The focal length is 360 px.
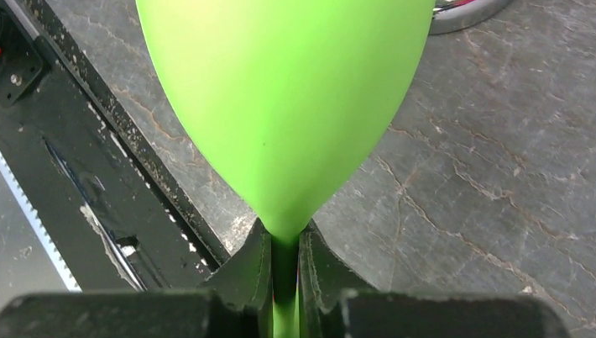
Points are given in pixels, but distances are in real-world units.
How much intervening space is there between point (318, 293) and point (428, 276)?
209 millimetres

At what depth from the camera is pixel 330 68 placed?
7.7cm

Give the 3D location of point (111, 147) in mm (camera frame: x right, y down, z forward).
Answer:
(-183, -21, 350)

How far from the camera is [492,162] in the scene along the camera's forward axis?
0.257 metres

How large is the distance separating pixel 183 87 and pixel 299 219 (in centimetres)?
4.9

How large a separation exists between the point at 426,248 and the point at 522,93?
0.129 metres

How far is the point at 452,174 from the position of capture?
0.263 metres

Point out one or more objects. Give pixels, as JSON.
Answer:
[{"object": "green wine glass", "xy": [290, 105]}]

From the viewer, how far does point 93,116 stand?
1.193ft

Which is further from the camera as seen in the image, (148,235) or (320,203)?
(148,235)

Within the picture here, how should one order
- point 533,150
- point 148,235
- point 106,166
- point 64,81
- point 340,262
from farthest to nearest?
1. point 64,81
2. point 106,166
3. point 148,235
4. point 533,150
5. point 340,262

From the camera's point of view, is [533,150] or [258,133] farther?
[533,150]

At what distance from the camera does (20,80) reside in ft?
1.281

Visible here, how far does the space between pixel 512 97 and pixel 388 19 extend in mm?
227

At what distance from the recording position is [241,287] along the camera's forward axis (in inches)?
3.03

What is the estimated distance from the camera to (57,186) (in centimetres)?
35.7

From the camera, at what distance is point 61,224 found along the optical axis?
0.347 metres

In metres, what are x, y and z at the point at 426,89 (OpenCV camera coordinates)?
(0.097, -0.060, 0.279)
